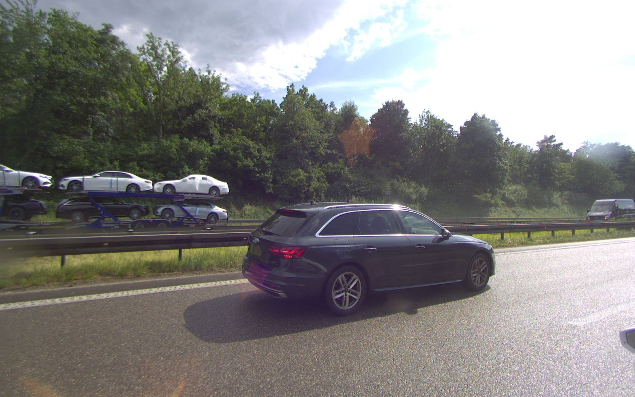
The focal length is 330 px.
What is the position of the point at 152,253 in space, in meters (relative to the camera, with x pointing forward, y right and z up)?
(7.26, -3.72, -1.12)

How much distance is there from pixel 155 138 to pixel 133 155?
17.1 ft

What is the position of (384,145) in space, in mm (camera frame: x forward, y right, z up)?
(50358, 10005, 8183)

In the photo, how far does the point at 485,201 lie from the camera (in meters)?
54.8

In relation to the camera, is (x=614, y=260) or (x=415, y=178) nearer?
(x=614, y=260)

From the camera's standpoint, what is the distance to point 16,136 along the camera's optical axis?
2557cm

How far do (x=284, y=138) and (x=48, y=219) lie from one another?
2759cm

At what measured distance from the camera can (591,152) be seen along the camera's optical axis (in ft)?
246

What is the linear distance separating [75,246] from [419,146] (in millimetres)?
60128

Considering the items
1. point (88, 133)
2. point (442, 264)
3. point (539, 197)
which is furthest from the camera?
point (539, 197)

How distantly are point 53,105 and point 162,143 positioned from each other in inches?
328

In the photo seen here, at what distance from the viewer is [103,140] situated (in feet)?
100

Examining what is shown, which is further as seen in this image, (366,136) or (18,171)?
(366,136)

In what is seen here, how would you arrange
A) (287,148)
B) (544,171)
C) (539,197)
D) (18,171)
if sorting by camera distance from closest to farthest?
(18,171) < (287,148) < (539,197) < (544,171)

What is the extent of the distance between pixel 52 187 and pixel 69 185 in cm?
81

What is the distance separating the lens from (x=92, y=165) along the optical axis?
27397mm

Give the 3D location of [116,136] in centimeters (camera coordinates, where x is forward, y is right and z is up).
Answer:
(3596, -2247, 683)

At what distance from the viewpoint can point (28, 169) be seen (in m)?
18.4

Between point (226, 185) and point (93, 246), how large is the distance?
18128mm

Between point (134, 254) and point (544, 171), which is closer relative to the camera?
point (134, 254)

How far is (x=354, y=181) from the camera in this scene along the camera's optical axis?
1692 inches

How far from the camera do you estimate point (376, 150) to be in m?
52.0

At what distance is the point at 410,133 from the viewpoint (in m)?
49.8
